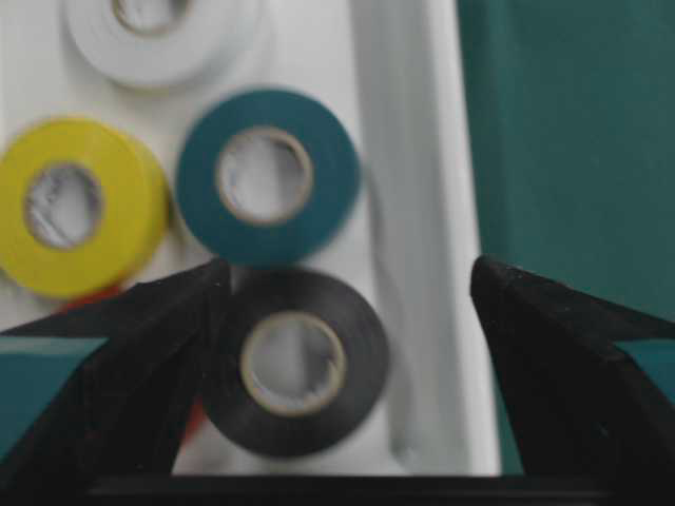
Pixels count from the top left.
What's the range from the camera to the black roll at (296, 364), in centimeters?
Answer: Roughly 27.0 cm.
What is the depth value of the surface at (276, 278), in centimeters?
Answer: Roughly 24.6 cm.
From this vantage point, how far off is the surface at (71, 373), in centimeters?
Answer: Roughly 9.4 cm.
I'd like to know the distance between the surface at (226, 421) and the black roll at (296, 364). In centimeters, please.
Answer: Roughly 4.2 cm.
